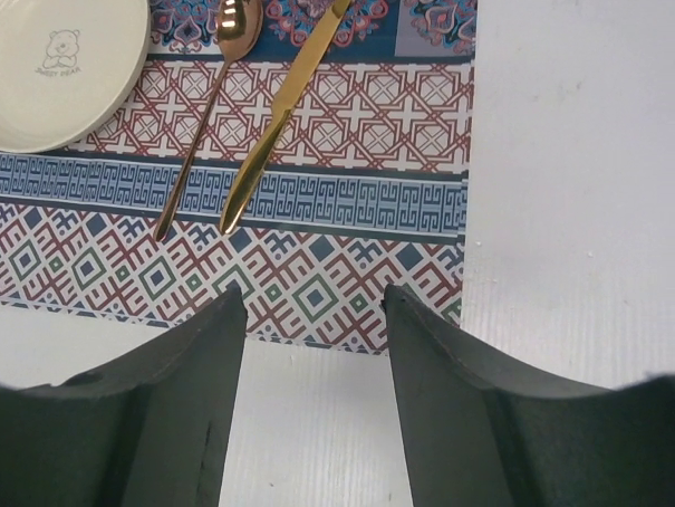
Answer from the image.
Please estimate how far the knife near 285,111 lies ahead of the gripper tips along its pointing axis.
Looks like 210 millimeters.
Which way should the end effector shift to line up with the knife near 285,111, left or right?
Pretty sure it's left.
